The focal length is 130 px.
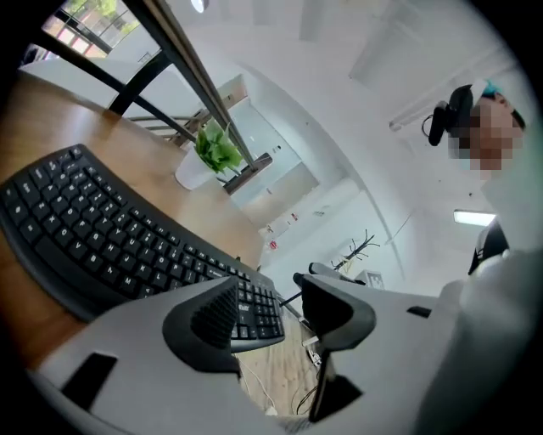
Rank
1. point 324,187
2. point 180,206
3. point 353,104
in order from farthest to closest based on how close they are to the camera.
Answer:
point 324,187
point 353,104
point 180,206

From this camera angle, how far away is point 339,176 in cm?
311.0

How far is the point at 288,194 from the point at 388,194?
7.727ft

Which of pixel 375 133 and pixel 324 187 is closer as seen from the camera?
pixel 375 133

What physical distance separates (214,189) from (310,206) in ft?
9.363

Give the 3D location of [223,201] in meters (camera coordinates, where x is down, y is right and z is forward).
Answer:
(-0.050, -0.214, 0.562)

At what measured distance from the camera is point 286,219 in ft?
9.873

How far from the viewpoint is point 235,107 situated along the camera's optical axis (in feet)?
10.305

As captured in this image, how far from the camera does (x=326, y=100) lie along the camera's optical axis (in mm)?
1573

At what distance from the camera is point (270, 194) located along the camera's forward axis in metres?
3.555

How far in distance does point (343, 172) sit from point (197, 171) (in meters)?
3.611

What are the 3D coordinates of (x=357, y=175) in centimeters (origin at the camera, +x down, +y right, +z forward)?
(-57.2, 132.9, 170.7)

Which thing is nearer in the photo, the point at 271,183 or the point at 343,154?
the point at 343,154

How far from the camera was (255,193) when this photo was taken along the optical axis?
354.2 centimetres

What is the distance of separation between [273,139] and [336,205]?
2.629m

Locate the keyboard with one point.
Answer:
[92,228]

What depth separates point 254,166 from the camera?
161.0cm

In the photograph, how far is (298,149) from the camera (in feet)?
10.697
